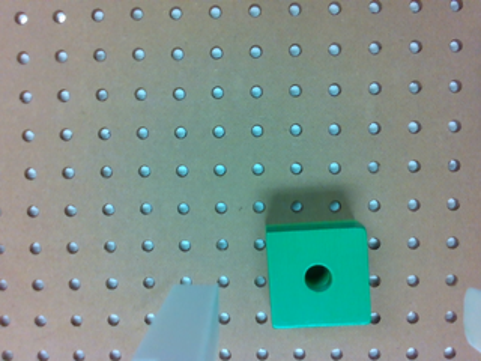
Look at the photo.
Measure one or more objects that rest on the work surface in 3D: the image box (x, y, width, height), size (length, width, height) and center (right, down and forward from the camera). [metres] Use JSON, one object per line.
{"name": "green block", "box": [266, 221, 105, 107], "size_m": [0.060, 0.058, 0.030], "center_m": [0.046, 0.055, 0.286]}

